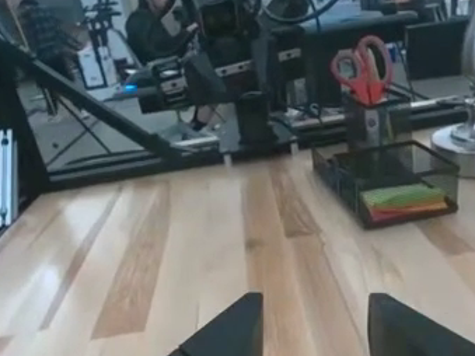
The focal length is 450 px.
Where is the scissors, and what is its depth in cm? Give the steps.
Pixel: (370, 81)
Edges: (351, 52), (387, 88)
Span in the image = √((387 - 351)² + (88 - 52)²) = 51 px
True span ≈ 6.3 cm
Depth = focal length × true span / span in the image = 450 × 6.3 / 51 = 55.6 cm
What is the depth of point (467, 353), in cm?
7.3
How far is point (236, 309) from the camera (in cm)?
9.4
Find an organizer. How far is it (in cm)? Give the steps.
Pixel: (391, 180)
Edges: (332, 189), (457, 178)
Span in the image = √((457 - 332)² + (189 - 178)²) = 125 px
True span ≈ 14.7 cm
Depth = focal length × true span / span in the image = 450 × 14.7 / 125 = 52.9 cm
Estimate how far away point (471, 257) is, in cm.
40.0
